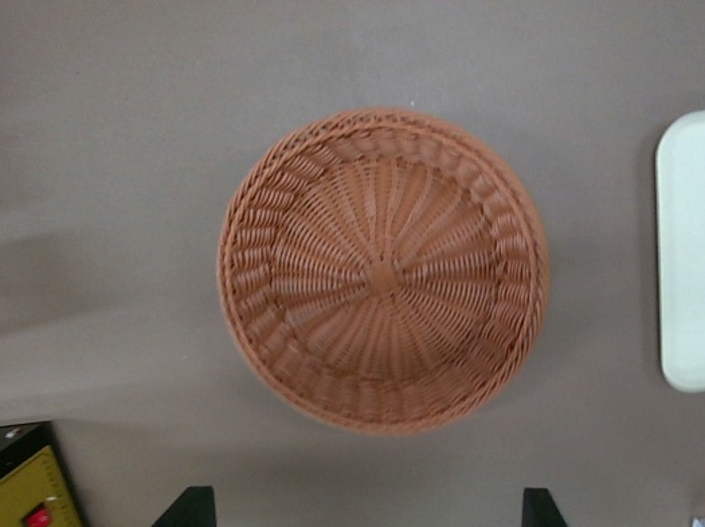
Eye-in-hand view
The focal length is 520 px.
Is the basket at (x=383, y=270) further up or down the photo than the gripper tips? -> up
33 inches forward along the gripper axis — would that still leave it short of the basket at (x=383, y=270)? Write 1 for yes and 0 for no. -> 0
